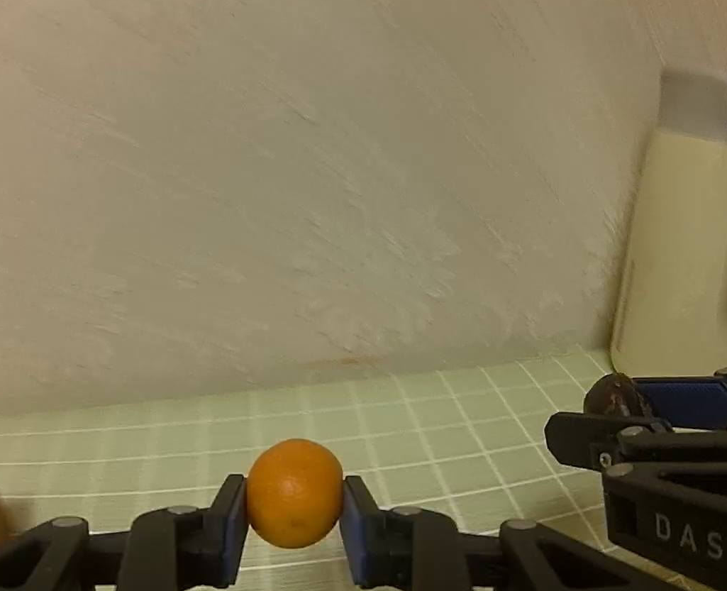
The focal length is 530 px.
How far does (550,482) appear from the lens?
0.316 metres

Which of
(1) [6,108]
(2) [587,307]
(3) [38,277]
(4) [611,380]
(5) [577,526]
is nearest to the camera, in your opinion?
(4) [611,380]

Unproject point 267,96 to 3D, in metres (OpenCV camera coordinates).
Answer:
(-0.067, -0.148, 0.365)

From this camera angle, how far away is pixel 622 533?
0.365 ft

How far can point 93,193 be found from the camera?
0.359 m

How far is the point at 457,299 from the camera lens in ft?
1.498

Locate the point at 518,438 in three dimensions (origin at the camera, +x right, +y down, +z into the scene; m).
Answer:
(0.113, 0.100, 0.360)

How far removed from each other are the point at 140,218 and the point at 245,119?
109 millimetres

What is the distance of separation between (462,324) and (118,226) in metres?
0.300

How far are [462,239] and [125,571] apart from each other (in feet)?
1.310

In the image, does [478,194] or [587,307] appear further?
[587,307]

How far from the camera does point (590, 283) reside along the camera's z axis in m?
0.481

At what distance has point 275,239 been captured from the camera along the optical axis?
405mm

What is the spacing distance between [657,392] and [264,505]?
0.147 m

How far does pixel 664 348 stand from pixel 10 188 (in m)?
0.531

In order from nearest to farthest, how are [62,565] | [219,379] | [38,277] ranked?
[62,565]
[38,277]
[219,379]

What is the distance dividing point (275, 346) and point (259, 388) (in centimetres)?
4.2

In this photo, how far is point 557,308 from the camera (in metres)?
0.482

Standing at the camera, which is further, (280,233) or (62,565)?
(280,233)

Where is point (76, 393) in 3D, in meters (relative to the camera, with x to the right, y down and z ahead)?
(-0.250, 0.081, 0.409)

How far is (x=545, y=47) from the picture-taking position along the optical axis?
0.392m

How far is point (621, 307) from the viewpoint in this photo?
43.2cm

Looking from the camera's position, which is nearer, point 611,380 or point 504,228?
point 611,380
